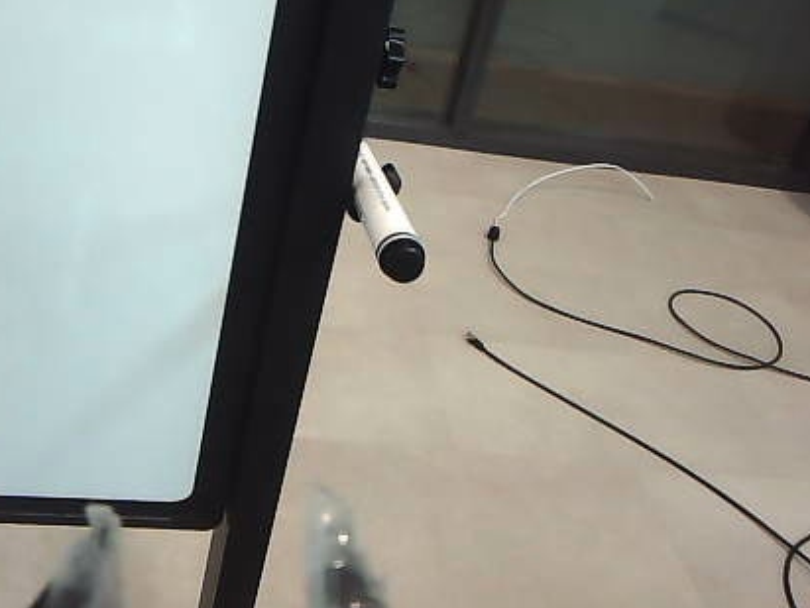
(1) How far must I translate sideways so my jaws align with the whiteboard stand leg at (x=382, y=221) (m)? Return JSON. Use signs: + is right.
Solution: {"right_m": 0.03}
(2) What's the along-axis gap between the gripper tips and the whiteboard stand leg at (x=382, y=221) (m)? Return JSON.
Solution: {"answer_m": 0.18}
